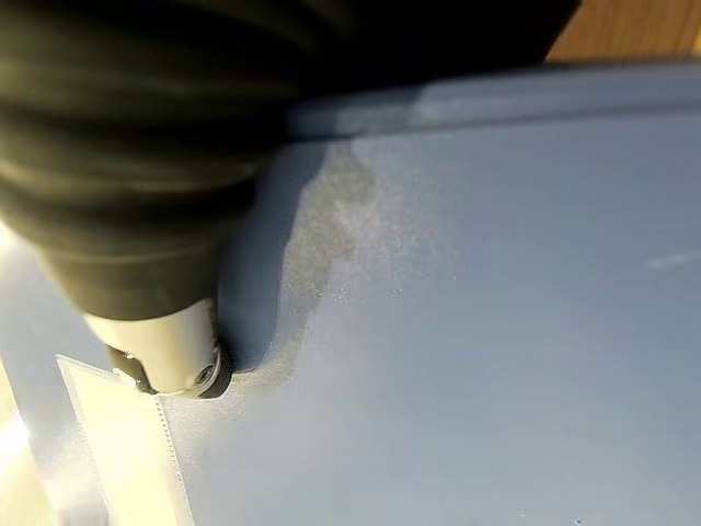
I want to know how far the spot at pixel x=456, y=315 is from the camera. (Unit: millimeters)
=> 70 mm
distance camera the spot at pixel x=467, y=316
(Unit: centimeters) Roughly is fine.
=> 7 cm
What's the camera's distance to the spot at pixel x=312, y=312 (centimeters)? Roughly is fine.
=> 8 cm
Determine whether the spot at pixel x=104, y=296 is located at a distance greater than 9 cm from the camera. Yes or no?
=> no
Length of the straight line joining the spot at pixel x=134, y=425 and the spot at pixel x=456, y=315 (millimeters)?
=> 126 mm
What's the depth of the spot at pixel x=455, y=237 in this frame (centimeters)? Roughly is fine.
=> 6 cm
